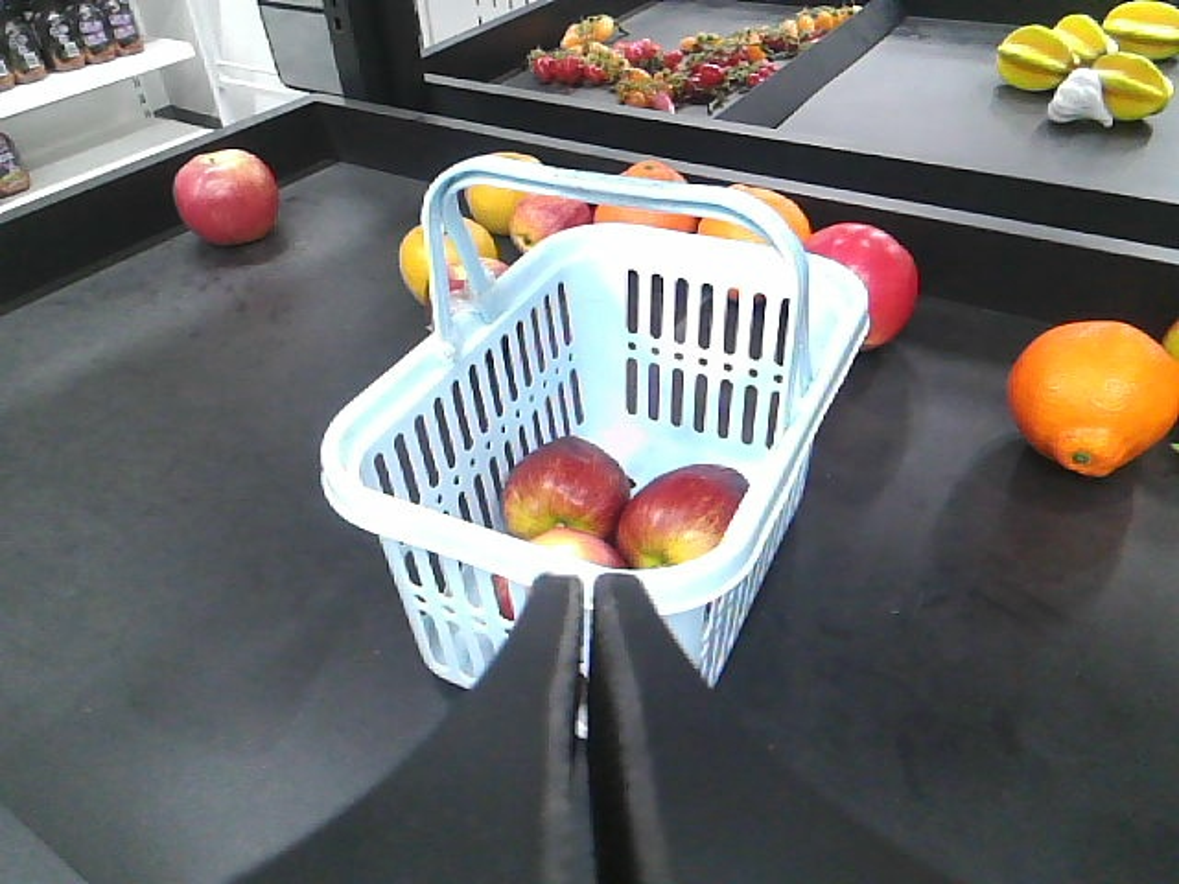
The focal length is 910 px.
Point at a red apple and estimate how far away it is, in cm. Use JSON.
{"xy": [682, 514], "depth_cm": 46.8}
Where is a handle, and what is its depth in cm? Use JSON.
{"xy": [702, 201], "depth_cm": 35.7}
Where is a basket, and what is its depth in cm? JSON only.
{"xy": [612, 339], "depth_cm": 59.4}
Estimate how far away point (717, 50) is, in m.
1.266
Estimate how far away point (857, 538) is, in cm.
55.3
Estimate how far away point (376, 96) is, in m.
1.077
